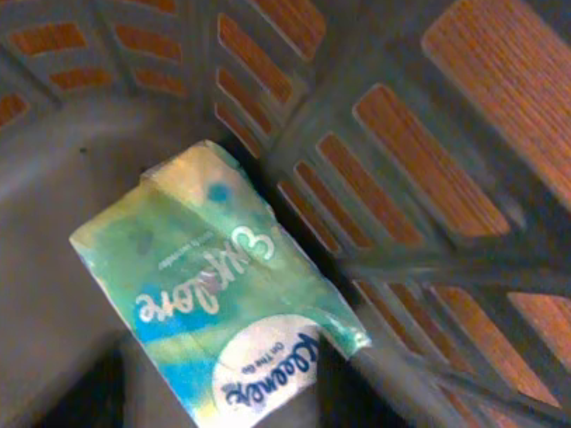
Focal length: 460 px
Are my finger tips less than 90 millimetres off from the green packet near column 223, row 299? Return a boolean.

true

